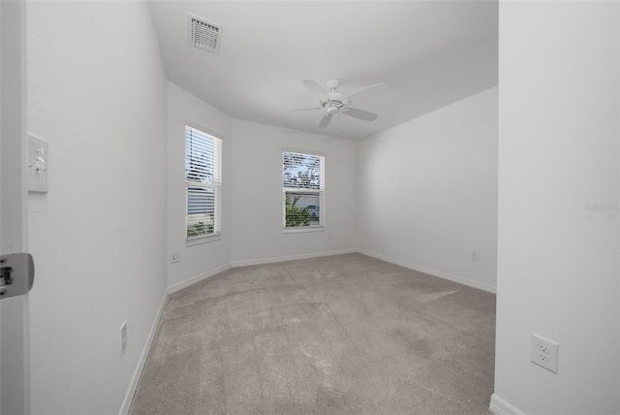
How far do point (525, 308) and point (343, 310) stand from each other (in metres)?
1.52

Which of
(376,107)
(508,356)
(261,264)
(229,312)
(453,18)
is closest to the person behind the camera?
(508,356)

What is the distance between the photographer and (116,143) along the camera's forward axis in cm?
112

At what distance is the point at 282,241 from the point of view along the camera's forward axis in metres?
4.33

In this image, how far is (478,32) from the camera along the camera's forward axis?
6.16ft

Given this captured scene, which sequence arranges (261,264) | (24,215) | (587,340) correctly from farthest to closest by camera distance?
1. (261,264)
2. (587,340)
3. (24,215)

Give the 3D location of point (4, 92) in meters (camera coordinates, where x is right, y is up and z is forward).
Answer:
(-0.51, 0.19, 0.37)

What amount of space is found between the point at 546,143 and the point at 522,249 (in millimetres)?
493

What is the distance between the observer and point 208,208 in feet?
11.2

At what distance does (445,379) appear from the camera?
1.42 meters

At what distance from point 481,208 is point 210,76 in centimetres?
376

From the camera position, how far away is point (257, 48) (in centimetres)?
211

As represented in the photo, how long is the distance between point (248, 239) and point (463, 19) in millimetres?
3791

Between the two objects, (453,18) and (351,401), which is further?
(453,18)

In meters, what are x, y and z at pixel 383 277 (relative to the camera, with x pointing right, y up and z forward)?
(1.10, -1.06, 3.39)

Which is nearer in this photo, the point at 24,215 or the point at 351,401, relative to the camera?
the point at 24,215

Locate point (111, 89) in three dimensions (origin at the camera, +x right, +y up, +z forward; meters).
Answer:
(-0.93, 0.55, 1.06)

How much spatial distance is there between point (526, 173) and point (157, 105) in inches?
110

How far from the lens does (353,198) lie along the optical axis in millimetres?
5145

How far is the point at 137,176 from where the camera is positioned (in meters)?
1.45

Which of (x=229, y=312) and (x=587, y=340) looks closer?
(x=587, y=340)

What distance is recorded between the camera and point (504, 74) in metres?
1.13

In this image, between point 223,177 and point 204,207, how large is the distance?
0.58 metres
